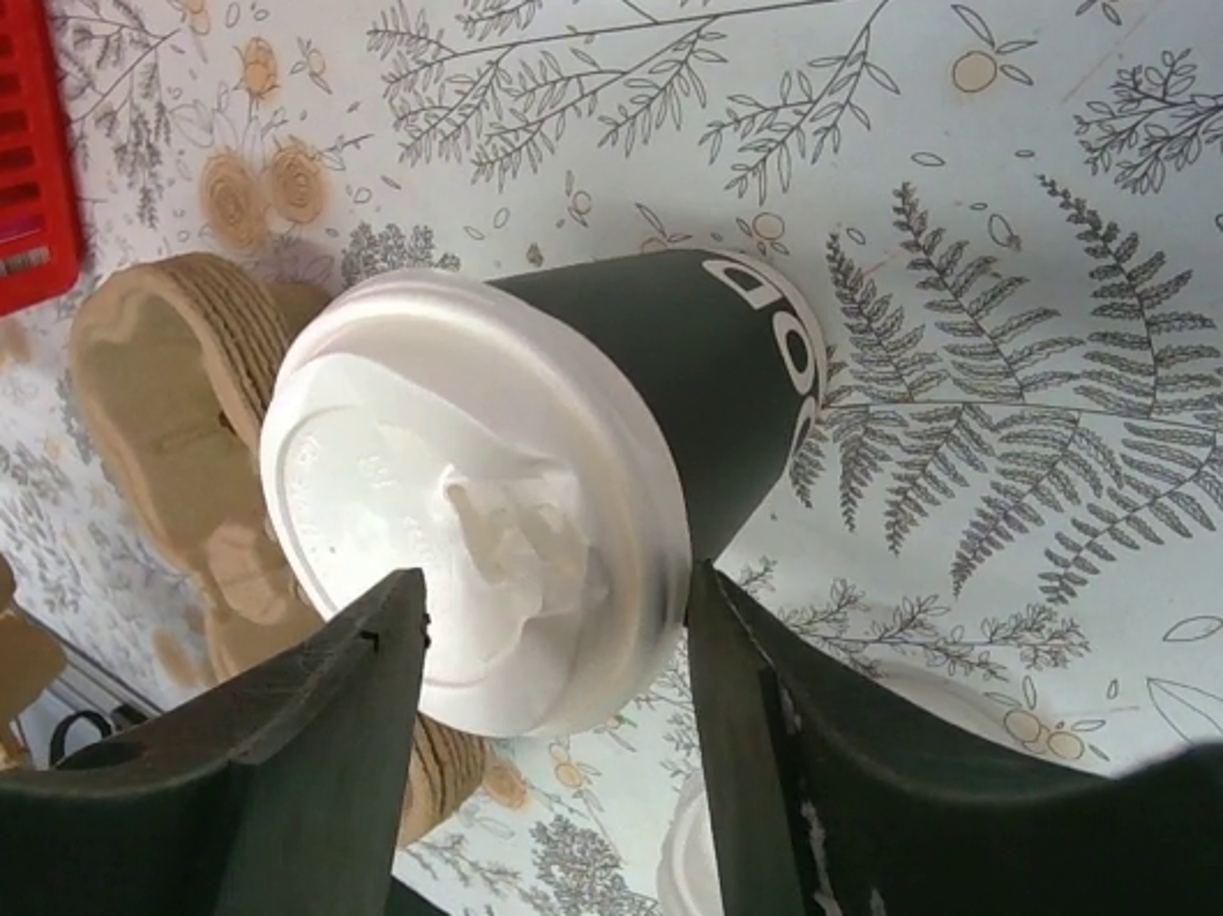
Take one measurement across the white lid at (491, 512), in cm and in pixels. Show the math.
Real size ~ 8.4 cm
Opposite edges: (308, 328), (653, 674)
Size in pixels = sqrt((653 - 308)**2 + (674 - 328)**2) = 489 px
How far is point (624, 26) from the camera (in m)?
0.227
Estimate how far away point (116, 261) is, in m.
0.410
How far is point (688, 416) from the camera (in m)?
0.161
